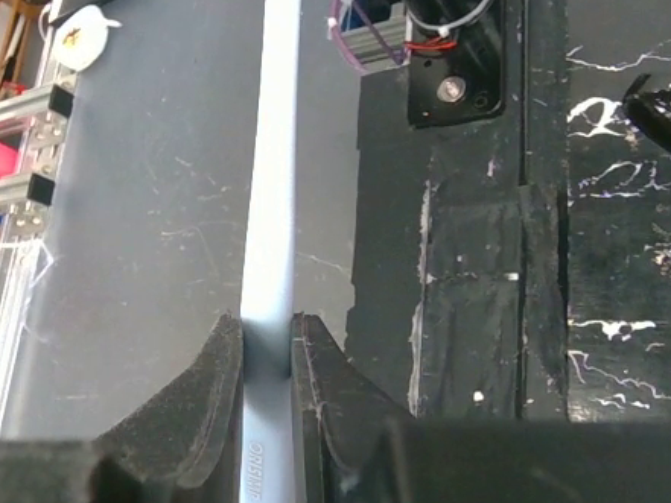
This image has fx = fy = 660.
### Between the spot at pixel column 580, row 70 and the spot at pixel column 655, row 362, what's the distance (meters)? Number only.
0.190

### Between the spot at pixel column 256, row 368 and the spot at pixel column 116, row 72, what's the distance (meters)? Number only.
0.645

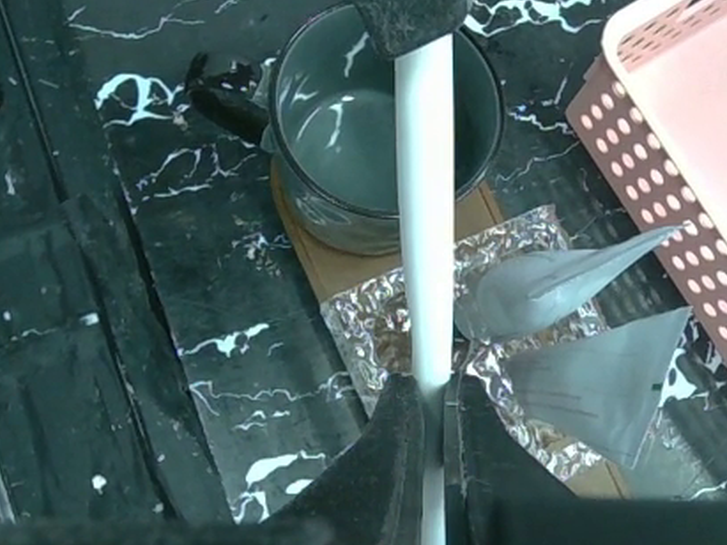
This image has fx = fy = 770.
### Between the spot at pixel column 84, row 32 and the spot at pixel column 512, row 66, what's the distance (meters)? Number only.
0.224

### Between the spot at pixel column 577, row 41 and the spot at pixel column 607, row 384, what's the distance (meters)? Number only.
0.265

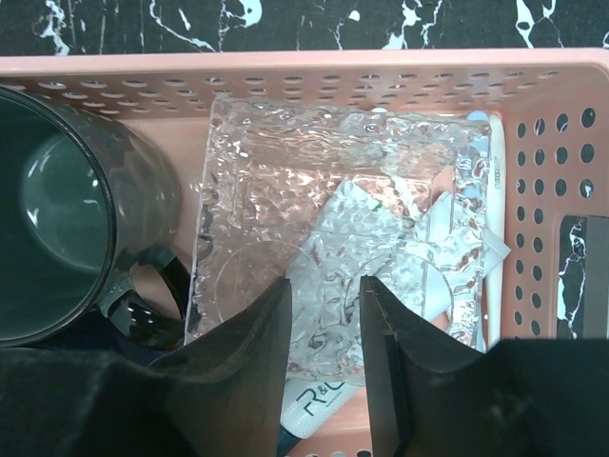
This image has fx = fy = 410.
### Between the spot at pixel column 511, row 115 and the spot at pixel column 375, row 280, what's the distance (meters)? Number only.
0.142

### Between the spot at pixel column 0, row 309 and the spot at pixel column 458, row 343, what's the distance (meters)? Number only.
0.170

